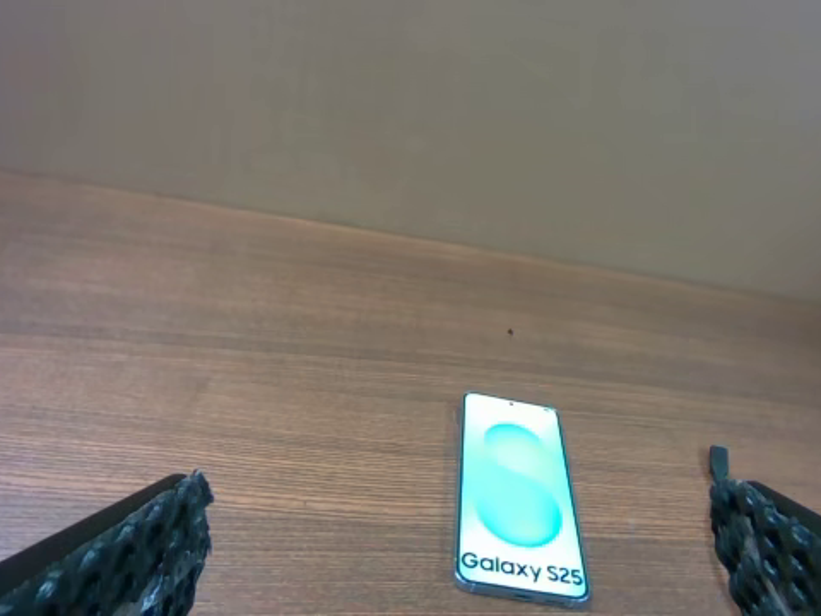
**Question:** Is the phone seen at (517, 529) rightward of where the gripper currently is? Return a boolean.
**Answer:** True

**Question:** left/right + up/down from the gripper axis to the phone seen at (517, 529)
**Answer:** 0.026 meters right; 0.168 meters down.

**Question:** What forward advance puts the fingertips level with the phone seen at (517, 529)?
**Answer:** 0.147 meters.

